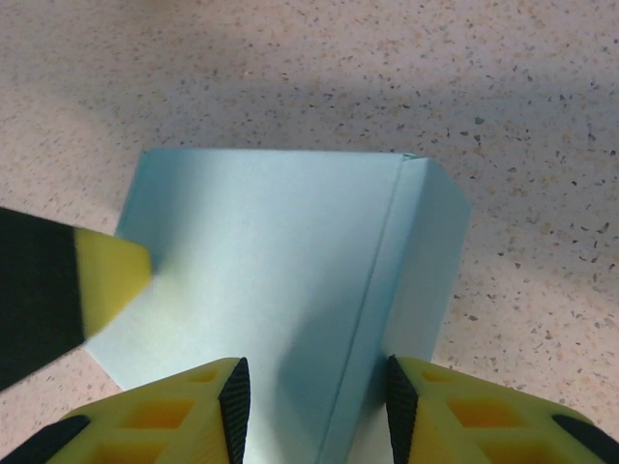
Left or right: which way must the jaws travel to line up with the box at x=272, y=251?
left

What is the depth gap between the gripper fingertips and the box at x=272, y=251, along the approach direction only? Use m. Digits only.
0.034

